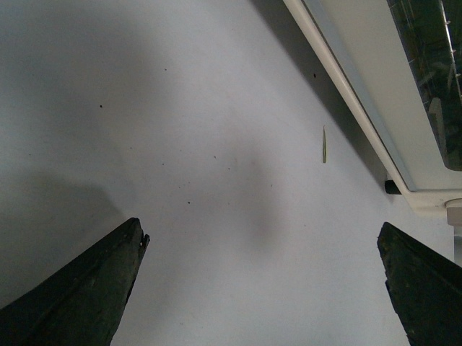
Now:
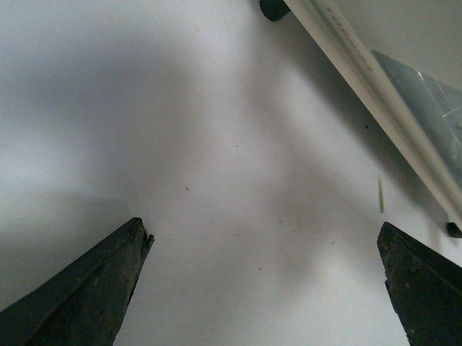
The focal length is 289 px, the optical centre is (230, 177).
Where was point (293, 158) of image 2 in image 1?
[232, 93]
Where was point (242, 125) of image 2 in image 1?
[171, 45]
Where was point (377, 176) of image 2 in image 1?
[321, 126]
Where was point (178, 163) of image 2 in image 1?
[88, 74]
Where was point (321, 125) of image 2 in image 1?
[265, 64]
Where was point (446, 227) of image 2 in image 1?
[384, 184]
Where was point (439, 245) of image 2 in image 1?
[376, 200]
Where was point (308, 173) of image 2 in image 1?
[248, 110]
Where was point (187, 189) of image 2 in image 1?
[99, 105]
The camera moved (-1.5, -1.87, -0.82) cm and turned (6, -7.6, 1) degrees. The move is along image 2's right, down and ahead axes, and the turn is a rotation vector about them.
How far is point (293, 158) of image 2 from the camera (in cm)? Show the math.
In image 1: (232, 93)
Lens distortion: small
With the camera's turn undone = (232, 93) rotated by (-6, 7.6, -1) degrees = (269, 124)
Shift in y = 124 − 158 = -34 px
Pixels from centre = 124 − 177 = -53 px
Depth = (focal length × move down − pixels from centre × move ahead) / shift = (289 × (-1.87) − (-53) × (-0.82)) / (-34) = (-540.43 − 43.46) / (-34) = -583.89 / (-34) = 17.2 cm
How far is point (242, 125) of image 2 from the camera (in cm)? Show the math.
In image 1: (171, 45)
Lens distortion: small
With the camera's turn undone = (171, 45) rotated by (-6, 7.6, -1) degrees = (210, 83)
Shift in y = 83 − 125 = -42 px
Pixels from centre = 83 − 177 = -94 px
Depth = (focal length × move down − pixels from centre × move ahead) / shift = (289 × (-1.87) − (-94) × (-0.82)) / (-42) = (-540.43 − 77.08) / (-42) = -617.51 / (-42) = 14.7 cm
